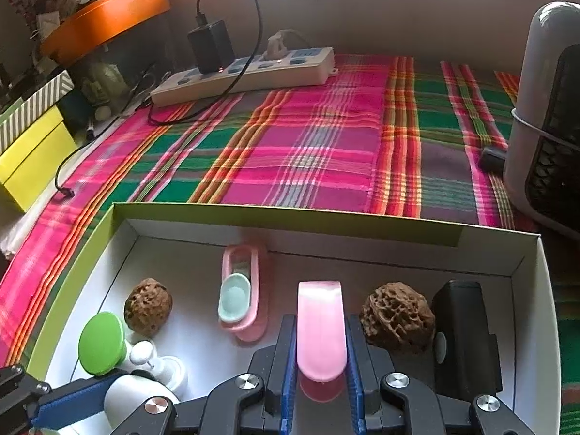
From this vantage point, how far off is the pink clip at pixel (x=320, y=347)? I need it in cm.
Depth: 10 cm.
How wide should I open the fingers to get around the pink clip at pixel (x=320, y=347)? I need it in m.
Best guess: 0.02 m.
